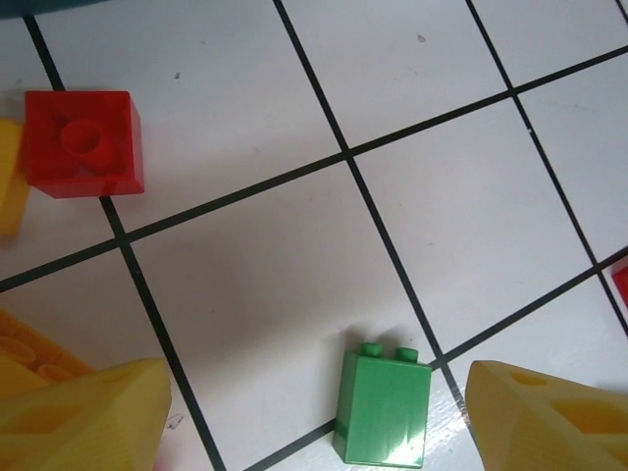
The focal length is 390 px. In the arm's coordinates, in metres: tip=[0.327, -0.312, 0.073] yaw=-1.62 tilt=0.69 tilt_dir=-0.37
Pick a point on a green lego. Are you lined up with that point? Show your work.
Green lego: at (385, 392)
Where the gripper would land if lowered straight down: (276, 352)
Error right in the picture ≈ 0.040 m
Error up in the picture ≈ -0.014 m
Picture right, in the arm's axes = (cos(yaw), sin(yaw)) = (cos(-1.62), sin(-1.62)) = (-0.049, -0.999)
Picture up, in the arm's axes = (-sin(yaw), cos(yaw)) = (0.999, -0.049)
Move = error right × picture right + error up × picture up = 0.040 × (-0.049, -0.999) + (-0.014) × (0.999, -0.049) = (-0.016, -0.039) m
New position = tip + move = (0.327, -0.312) + (-0.016, -0.039) = (0.311, -0.351) m
Distance to move = √((-0.016)² + (-0.039)²) = 0.042 m
Lined up (within 0.02 m)? 0.042 ≥ 0.02, so no
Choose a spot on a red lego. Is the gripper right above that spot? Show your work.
Red lego: at (81, 134)
Where the gripper would land if lowered straight down: (276, 352)
Error right in the picture ≈ -0.071 m
Error up in the picture ≈ 0.075 m
Picture right, in the arm's axes = (cos(yaw), sin(yaw)) = (cos(-1.62), sin(-1.62)) = (-0.049, -0.999)
Picture up, in the arm's axes = (-sin(yaw), cos(yaw)) = (0.999, -0.049)
Move = error right × picture right + error up × picture up = -0.071 × (-0.049, -0.999) + 0.075 × (0.999, -0.049) = (0.078, 0.067) m
New position = tip + move = (0.327, -0.312) + (0.078, 0.067) = (0.405, -0.245) m
Distance to move = √(0.078² + 0.067²) = 0.103 m
Lined up (within 0.02 m)? 0.103 ≥ 0.02, so no
